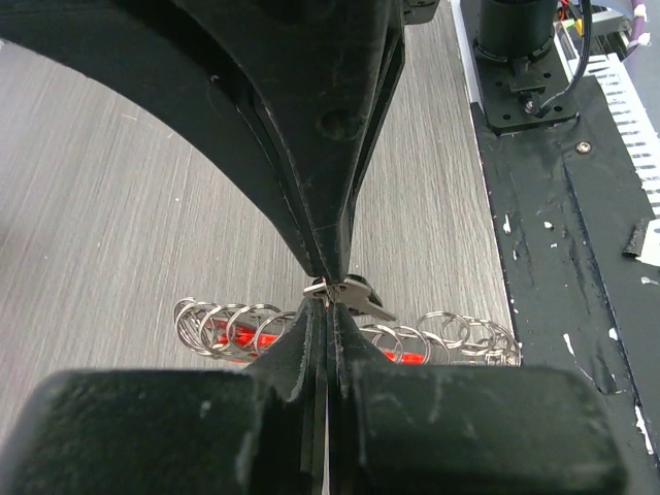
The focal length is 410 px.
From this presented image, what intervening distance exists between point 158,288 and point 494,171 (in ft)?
0.982

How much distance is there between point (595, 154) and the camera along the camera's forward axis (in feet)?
1.004

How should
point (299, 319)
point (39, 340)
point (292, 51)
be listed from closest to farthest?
point (292, 51) < point (299, 319) < point (39, 340)

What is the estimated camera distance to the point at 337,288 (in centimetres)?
14.4

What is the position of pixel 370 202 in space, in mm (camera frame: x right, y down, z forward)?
(33, -39, 338)

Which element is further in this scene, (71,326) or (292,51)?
(71,326)

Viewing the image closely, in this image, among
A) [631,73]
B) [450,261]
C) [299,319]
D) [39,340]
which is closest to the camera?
[299,319]

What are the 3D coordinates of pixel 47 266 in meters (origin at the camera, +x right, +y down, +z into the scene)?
(-0.280, 0.017, 0.396)

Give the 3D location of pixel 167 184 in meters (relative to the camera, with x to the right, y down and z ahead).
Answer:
(-0.164, -0.066, 0.404)

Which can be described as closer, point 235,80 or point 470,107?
point 235,80

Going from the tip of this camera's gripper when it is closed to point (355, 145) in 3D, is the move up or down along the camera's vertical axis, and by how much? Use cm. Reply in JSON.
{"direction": "up", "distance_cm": 3.7}

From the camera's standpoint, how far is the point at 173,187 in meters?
0.400

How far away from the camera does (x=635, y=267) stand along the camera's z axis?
265 millimetres

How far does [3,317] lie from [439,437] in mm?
478

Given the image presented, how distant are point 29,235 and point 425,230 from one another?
405 millimetres

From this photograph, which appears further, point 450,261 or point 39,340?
point 39,340

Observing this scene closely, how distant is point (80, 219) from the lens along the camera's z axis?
41.3 cm

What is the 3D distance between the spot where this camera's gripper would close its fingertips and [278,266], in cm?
18.8

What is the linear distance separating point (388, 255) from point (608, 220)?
15.7 cm

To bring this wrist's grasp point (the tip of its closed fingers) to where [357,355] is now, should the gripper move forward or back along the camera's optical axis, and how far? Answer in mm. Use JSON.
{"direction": "back", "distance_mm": 64}

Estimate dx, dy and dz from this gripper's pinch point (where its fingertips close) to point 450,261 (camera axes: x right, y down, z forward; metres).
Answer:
(0.092, -0.009, 0.151)

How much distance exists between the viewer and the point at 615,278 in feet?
0.872

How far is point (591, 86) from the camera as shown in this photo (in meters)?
0.334

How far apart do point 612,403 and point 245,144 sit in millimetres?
269

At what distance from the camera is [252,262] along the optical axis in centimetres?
34.1

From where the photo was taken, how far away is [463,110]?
356mm

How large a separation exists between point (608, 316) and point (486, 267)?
0.081 metres
